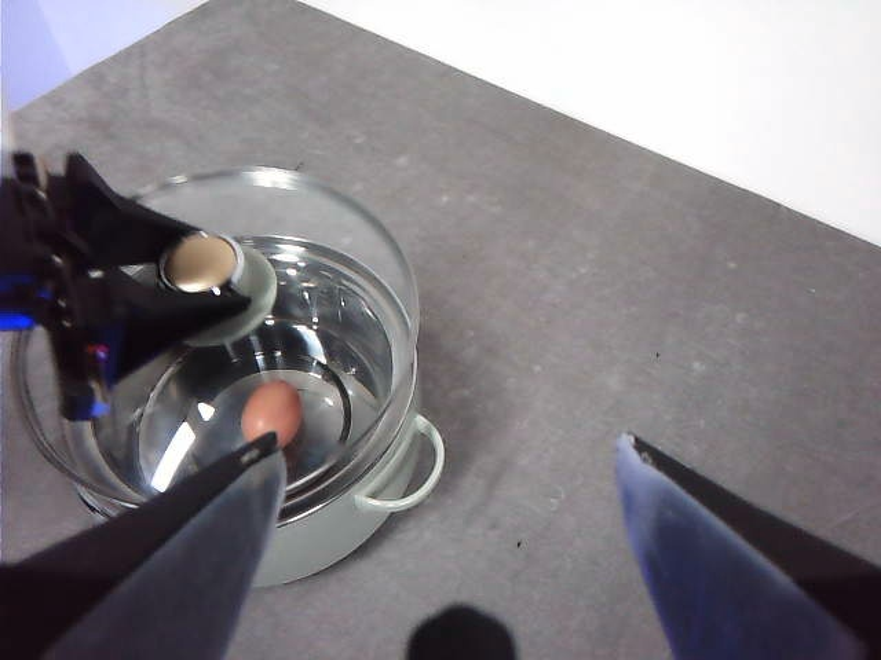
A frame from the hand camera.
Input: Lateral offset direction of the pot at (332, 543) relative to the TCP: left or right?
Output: left
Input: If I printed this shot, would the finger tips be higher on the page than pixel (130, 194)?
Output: no
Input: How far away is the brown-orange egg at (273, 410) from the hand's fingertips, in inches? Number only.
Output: 13.8
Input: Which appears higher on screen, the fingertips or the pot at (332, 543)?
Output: the fingertips
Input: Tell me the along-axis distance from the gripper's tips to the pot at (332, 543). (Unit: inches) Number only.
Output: 9.1
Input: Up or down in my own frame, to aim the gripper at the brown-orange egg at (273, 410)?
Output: down
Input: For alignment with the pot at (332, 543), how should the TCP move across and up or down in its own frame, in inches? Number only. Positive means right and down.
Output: [-3.2, 8.8]
